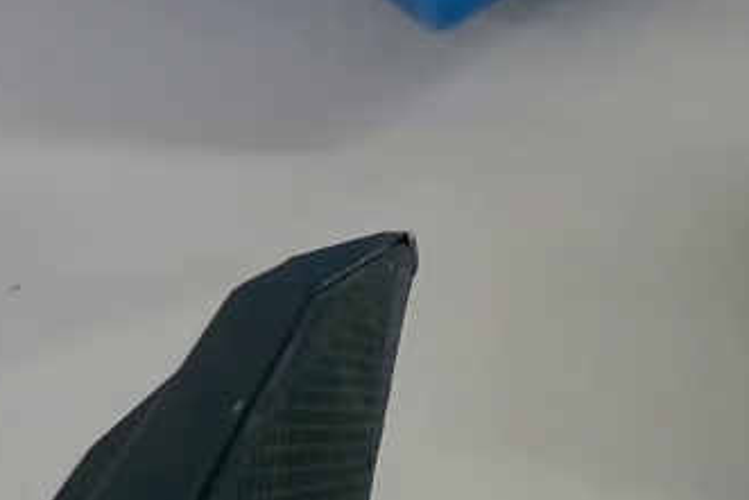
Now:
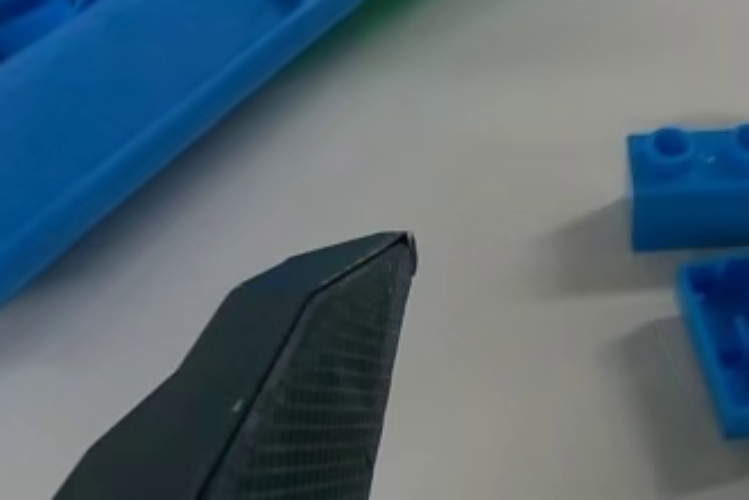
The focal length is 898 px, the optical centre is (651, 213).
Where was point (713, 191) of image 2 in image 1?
out of view
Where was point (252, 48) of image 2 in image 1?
out of view
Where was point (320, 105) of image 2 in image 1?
out of view
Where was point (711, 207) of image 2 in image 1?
out of view
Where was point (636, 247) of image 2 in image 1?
out of view
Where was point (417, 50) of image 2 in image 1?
out of view
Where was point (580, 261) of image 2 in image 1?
out of view
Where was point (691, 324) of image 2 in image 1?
out of view
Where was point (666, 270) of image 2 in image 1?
out of view
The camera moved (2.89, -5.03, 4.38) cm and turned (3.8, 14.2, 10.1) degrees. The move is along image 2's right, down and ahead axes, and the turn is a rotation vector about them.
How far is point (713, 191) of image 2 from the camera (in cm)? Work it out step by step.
Match in image 1: out of view, so can't triangulate
Depth ~ 18.0 cm
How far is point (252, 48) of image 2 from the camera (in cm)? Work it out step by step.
Match in image 1: out of view, so can't triangulate
Depth ~ 18.2 cm
